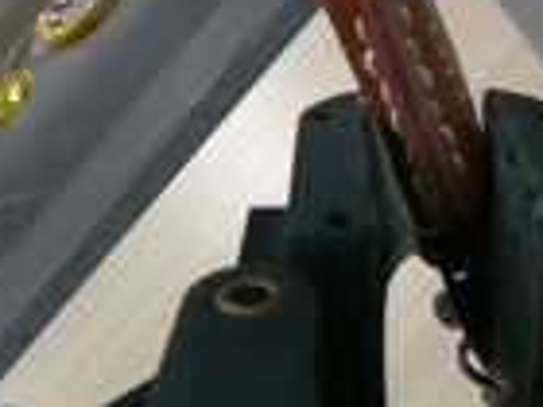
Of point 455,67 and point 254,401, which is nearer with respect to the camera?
point 254,401

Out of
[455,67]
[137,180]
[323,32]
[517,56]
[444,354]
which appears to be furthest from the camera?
[137,180]

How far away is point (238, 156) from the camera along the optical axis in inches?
15.22

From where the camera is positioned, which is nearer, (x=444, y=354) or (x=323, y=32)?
(x=444, y=354)

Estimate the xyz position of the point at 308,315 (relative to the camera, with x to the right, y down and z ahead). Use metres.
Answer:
(0.003, 0.009, 0.069)

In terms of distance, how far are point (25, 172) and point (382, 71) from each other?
1.848 metres

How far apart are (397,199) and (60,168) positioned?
1.747 meters

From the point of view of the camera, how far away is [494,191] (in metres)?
0.090

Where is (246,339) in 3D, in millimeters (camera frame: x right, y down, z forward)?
(-2, 10, 67)

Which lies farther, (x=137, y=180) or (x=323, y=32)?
(x=137, y=180)

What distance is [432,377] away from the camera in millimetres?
269

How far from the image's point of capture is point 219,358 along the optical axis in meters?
0.065

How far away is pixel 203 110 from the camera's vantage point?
5.099ft

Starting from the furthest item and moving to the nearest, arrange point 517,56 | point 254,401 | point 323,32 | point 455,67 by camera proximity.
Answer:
point 323,32 → point 517,56 → point 455,67 → point 254,401

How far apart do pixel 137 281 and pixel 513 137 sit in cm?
31.7

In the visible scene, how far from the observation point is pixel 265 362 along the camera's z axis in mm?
64

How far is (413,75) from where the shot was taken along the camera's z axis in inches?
3.41

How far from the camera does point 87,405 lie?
14.60 inches

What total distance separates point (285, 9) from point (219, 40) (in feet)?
0.520

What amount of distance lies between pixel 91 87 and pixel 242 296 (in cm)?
185.6

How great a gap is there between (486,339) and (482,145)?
2.1 centimetres

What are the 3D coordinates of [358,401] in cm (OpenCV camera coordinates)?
(0.8, 1.8, 7.9)

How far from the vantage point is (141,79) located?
174.9 cm
